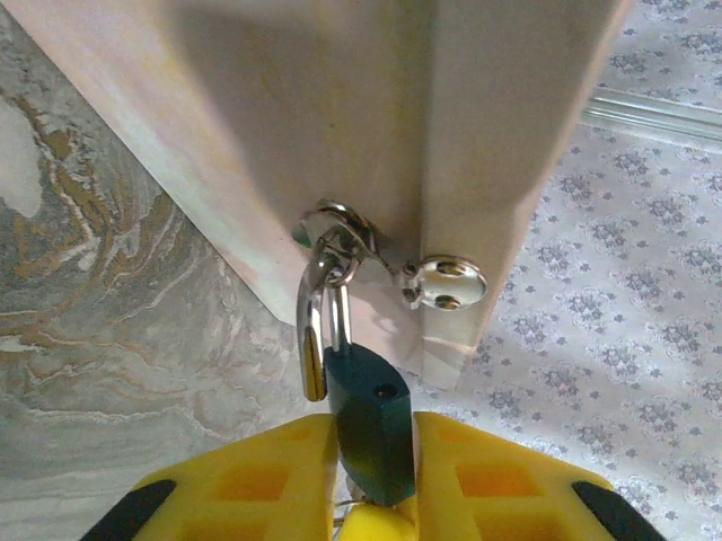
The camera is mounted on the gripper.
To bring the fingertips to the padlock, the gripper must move 0.1 centimetres to the left, 1.6 centimetres up and 0.5 centimetres back.
